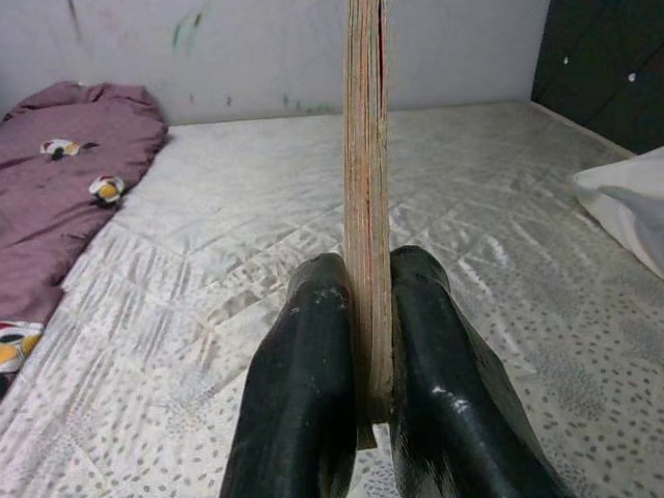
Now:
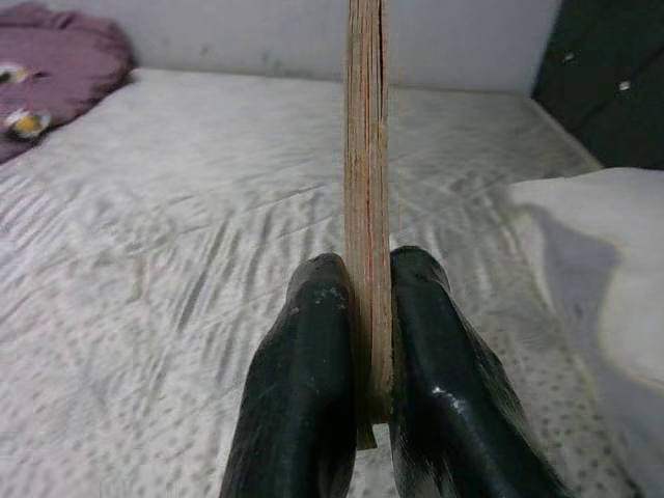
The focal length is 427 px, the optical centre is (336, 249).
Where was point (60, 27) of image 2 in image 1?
[94, 100]
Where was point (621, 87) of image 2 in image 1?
[630, 78]
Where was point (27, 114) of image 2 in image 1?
[106, 181]
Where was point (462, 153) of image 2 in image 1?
[502, 156]
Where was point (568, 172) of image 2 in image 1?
[599, 159]
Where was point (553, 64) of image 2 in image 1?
[550, 69]
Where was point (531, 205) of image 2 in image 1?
[604, 188]
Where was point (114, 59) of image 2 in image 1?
[155, 121]
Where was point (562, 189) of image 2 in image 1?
[631, 168]
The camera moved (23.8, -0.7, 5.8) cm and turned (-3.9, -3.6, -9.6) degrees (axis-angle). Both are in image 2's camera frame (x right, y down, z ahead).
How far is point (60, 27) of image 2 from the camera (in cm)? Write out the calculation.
Match in image 1: (94, 100)
Lens distortion: small
Without the rotation = (94, 100) rotated by (3.9, 3.6, 9.6) degrees = (152, 35)
Parallax in x = 152 - 60 = 92 px
Pixels from centre = 152 - 336 = -184 px
Depth = (focal length · move right - pixels from centre · move ahead) / parallax = (427 · 23.8 - (-184) · 5.8) / 92 = (10162.6 - (-1067.2)) / 92 = 11229.8 / 92 = 122.1 cm
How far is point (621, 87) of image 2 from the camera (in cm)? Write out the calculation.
Match in image 1: (630, 78)
Lens distortion: small
Without the rotation = (630, 78) rotated by (3.9, 3.6, 9.6) degrees = (710, 92)
Parallax in x = 710 - 621 = 89 px
Pixels from centre = 710 - 336 = 374 px
Depth = (focal length · move right - pixels from centre · move ahead) / parallax = (427 · 23.8 - 374 · 5.8) / 89 = (10162.6 - 2169.2) / 89 = 7993.4 / 89 = 89.8 cm
